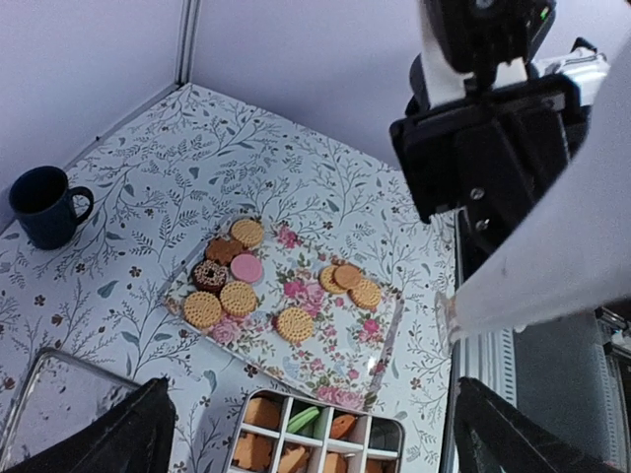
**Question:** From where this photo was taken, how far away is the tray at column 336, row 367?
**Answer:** 40.6 centimeters

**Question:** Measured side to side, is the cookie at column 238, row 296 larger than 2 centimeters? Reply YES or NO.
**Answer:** YES

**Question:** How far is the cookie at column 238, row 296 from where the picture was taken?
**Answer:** 41.7 centimeters

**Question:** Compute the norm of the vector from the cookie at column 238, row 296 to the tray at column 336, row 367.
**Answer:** 15.6 centimeters

